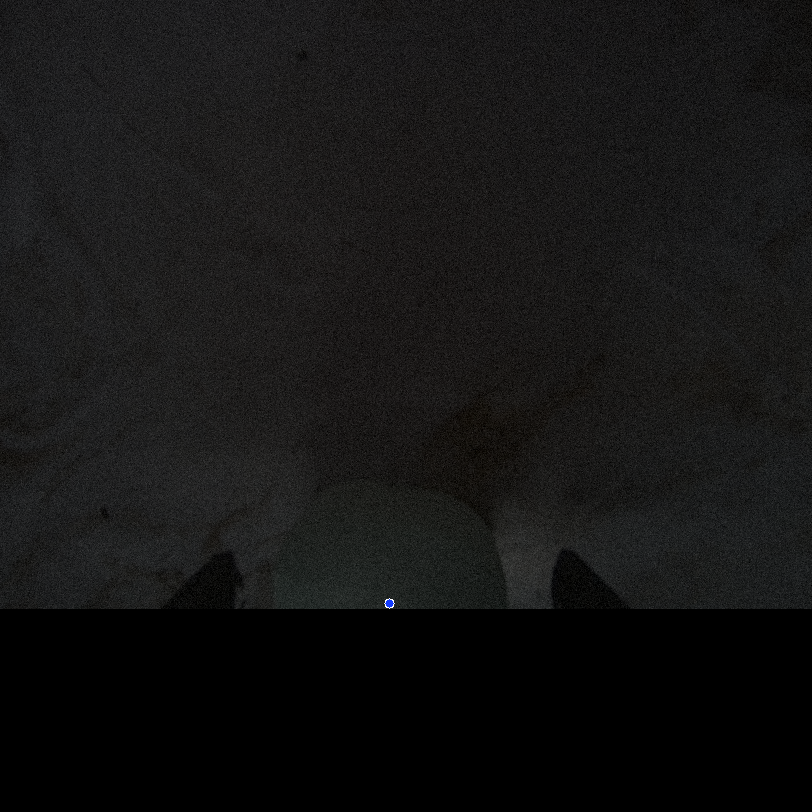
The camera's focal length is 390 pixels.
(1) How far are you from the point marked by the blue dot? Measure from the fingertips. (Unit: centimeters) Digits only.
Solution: 0.6
